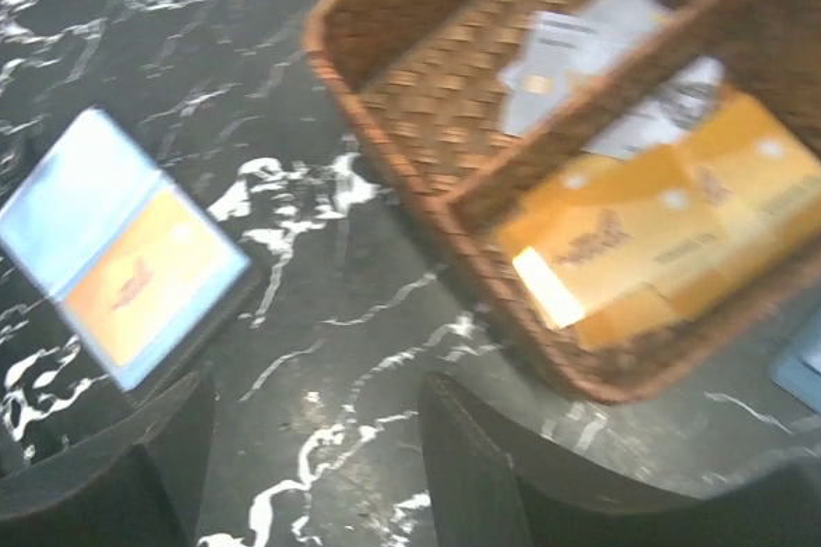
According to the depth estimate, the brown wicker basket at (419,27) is 298mm from the camera.
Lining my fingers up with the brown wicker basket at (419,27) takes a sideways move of 52mm to the right.
